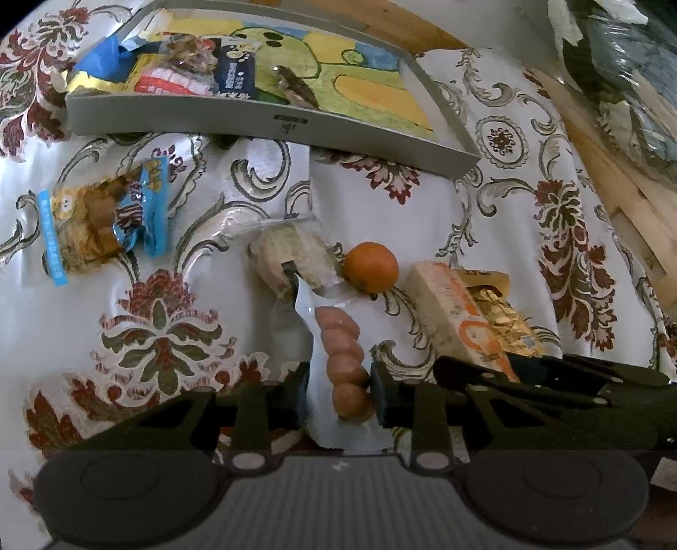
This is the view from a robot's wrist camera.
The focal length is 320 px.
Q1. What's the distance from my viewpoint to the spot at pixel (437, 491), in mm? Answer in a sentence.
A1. The depth of the spot at pixel (437, 491) is 49 millimetres.

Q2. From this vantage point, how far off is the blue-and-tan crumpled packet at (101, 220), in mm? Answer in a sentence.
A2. The blue-and-tan crumpled packet at (101, 220) has a depth from the camera of 137 millimetres.

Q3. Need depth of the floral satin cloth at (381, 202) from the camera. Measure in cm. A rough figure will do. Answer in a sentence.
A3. The floral satin cloth at (381, 202) lies at roughly 25 centimetres from the camera.

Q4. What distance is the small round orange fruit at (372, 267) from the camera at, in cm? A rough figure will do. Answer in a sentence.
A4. The depth of the small round orange fruit at (372, 267) is 21 centimetres.

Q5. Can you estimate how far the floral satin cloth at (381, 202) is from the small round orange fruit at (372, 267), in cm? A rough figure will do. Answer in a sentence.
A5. Measured point to point, the small round orange fruit at (372, 267) and the floral satin cloth at (381, 202) are 7 centimetres apart.

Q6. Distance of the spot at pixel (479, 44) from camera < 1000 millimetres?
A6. yes

